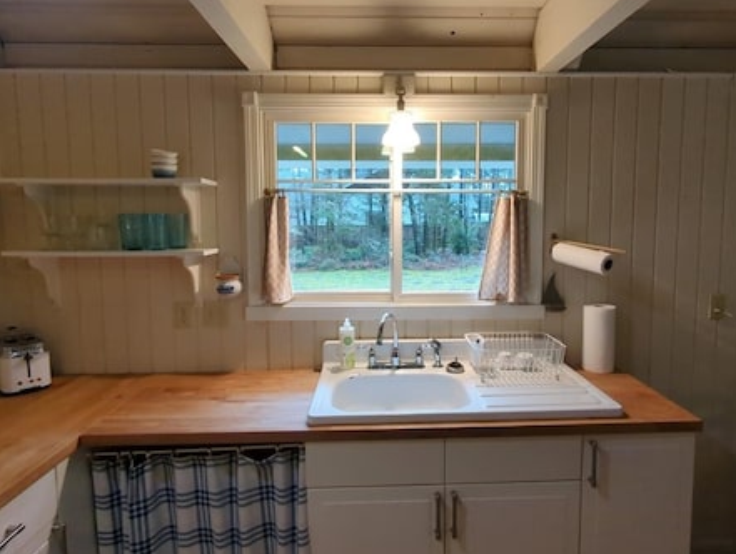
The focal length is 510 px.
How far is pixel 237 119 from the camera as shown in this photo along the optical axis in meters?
2.12

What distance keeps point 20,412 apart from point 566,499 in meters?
1.82

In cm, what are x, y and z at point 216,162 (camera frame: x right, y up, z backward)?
(-62, 47, -214)

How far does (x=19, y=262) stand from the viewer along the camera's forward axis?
2146mm

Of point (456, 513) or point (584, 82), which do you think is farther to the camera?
point (584, 82)

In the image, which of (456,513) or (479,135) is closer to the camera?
(456,513)

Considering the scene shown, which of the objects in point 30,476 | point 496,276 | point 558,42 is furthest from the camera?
point 496,276

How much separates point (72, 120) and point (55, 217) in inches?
15.5

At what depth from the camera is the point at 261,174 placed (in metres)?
2.13

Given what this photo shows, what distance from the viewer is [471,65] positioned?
2.09 metres

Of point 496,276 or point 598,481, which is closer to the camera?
point 598,481

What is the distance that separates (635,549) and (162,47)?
2.54 m

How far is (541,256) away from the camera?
213 cm

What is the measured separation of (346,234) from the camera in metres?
2.23

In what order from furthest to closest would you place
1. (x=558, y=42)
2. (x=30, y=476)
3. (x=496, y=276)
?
(x=496, y=276)
(x=558, y=42)
(x=30, y=476)

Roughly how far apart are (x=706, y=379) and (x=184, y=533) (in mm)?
2143

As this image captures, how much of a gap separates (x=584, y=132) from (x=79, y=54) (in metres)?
2.08

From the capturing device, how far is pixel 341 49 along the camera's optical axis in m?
2.09

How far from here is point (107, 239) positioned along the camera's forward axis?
83.0 inches

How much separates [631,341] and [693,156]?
82 cm

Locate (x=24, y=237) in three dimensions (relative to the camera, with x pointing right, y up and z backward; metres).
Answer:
(-1.37, 0.16, -2.14)

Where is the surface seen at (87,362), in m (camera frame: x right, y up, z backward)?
(-1.16, -0.36, -2.21)

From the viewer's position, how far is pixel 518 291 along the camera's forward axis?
2.10m
